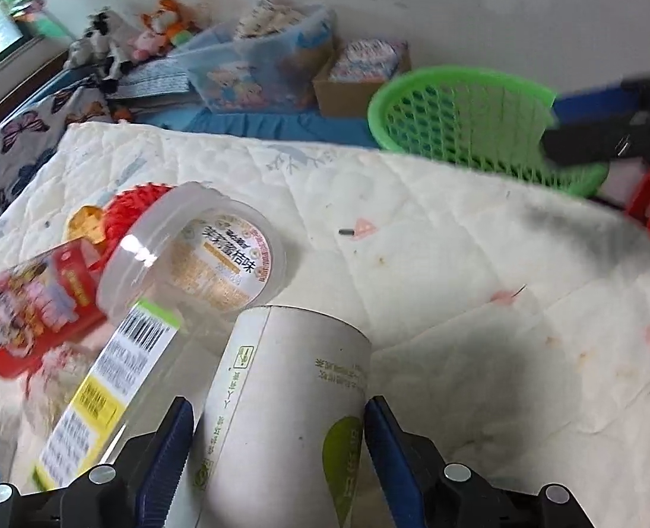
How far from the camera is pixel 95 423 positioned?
0.378 ft

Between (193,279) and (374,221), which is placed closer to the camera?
(193,279)

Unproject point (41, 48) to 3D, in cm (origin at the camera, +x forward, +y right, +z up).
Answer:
(139.3, -158.2, 138.1)

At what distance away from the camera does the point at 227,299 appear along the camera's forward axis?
0.637 ft

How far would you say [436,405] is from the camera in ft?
0.50

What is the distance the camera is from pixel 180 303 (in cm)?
14.7

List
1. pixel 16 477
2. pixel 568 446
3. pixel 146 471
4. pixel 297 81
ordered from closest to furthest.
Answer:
pixel 146 471
pixel 568 446
pixel 16 477
pixel 297 81

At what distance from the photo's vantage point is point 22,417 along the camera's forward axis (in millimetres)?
179

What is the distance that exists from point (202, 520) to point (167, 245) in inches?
4.89

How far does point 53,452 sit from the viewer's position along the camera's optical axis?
109 millimetres

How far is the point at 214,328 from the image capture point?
0.495ft

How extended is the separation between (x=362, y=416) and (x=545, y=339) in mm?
114

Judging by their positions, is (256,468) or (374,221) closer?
(256,468)

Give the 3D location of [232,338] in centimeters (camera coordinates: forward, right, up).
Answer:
(11.8, -3.1, -2.5)

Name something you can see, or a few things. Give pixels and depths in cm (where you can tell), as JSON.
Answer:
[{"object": "quilt", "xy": [485, 336], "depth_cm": 16.8}, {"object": "clear labelled container", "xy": [117, 395]}, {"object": "clear tub", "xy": [195, 258]}, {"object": "white paper cup", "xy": [278, 442], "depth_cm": 8.9}, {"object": "red cup", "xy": [34, 312], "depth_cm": 17.1}]

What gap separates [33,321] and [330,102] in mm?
832

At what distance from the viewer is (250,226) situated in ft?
0.61

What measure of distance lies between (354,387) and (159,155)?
0.33m
